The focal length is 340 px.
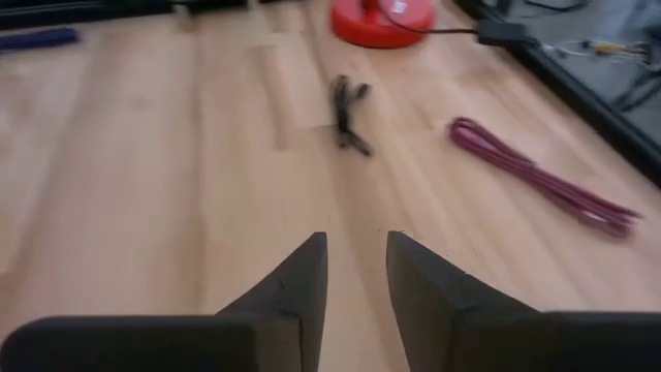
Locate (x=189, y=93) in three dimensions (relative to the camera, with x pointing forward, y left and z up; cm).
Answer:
(38.1, 15.8, 10.9)

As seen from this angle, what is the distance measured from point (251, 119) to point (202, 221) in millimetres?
129

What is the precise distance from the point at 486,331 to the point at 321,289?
39mm

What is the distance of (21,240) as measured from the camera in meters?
0.262

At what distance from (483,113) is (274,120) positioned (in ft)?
0.731

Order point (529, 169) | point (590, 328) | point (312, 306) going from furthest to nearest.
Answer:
point (529, 169) > point (312, 306) > point (590, 328)

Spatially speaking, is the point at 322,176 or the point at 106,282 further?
the point at 322,176

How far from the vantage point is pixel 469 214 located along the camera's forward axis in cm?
27.5

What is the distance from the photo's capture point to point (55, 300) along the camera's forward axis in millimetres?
231

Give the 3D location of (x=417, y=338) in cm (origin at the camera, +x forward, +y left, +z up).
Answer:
(7.9, -2.1, -3.6)

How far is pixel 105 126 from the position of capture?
0.346m

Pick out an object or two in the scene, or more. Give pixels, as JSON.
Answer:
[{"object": "purple cable", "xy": [537, 181]}]

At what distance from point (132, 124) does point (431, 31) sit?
0.365m

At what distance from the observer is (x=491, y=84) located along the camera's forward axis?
39.0 centimetres

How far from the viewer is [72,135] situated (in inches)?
13.28

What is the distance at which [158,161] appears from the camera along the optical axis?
0.313 meters

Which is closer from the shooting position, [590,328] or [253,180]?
[590,328]

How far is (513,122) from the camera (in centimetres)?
34.6
